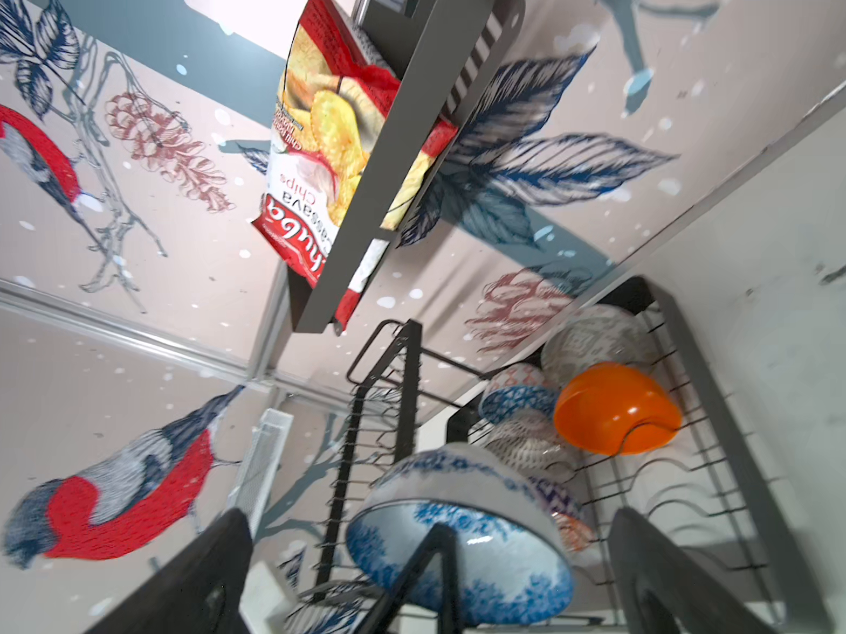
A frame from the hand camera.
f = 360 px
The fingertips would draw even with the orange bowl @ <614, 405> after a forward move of 23.7 centimeters.
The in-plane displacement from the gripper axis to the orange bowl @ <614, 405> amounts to 18.7 centimeters right and 15.3 centimeters down.
